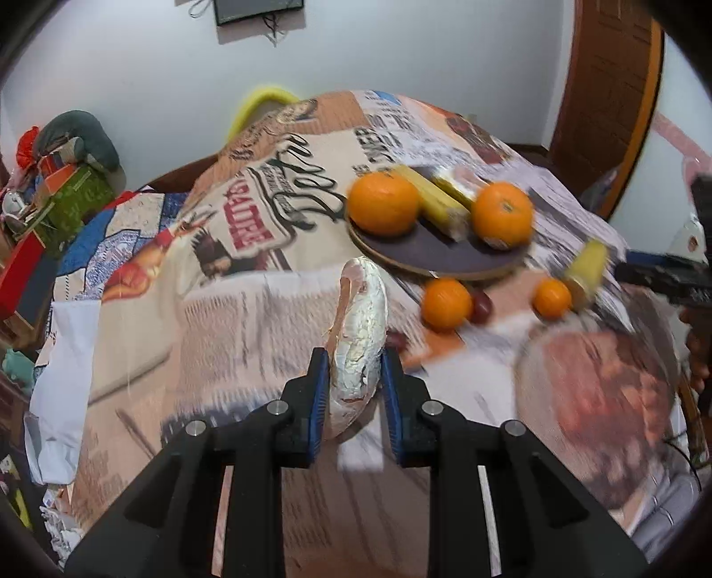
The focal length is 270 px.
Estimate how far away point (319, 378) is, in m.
0.097
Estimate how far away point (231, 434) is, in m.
0.065
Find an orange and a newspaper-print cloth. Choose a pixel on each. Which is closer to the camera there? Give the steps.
Orange: at (384, 203), depth ≈ 21.9 cm
Newspaper-print cloth: at (201, 340), depth ≈ 18.0 cm
Compare the depths: 18.0 < 21.9
Answer: newspaper-print cloth
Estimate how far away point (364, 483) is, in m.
0.118
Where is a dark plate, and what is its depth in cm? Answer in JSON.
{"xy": [423, 251], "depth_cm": 23.8}
